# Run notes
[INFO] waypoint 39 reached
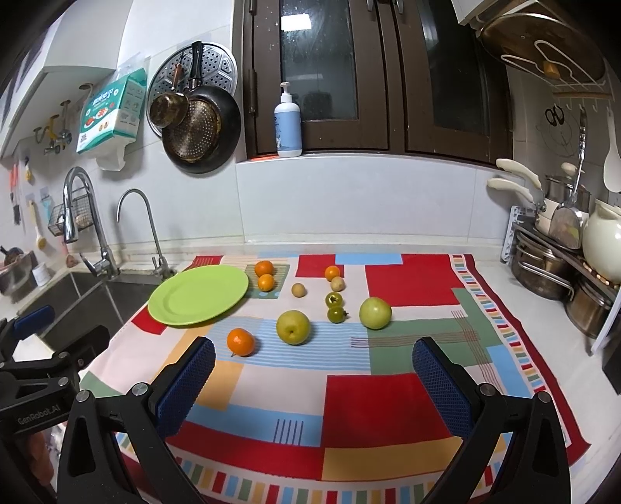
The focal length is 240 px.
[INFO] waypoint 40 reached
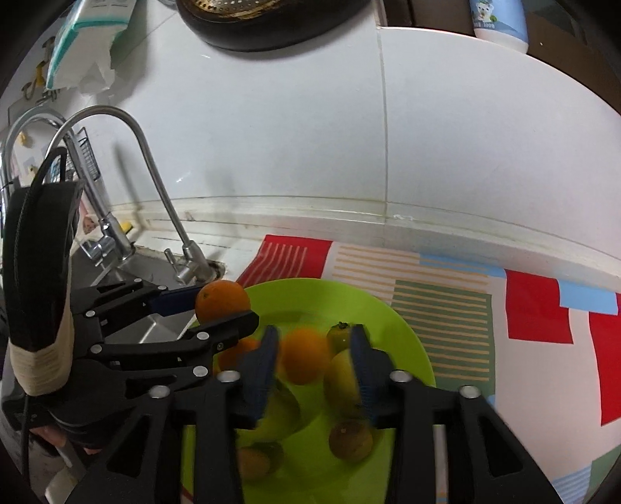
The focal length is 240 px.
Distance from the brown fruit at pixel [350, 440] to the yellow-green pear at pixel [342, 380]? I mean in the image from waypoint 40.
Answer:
40 mm.
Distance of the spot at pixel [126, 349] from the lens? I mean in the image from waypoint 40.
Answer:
85 mm.
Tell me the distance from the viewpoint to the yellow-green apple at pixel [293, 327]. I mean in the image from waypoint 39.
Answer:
317 mm.
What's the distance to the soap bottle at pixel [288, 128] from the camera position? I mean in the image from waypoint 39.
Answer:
474 mm.
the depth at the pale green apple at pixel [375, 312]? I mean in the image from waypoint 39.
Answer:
336 mm.
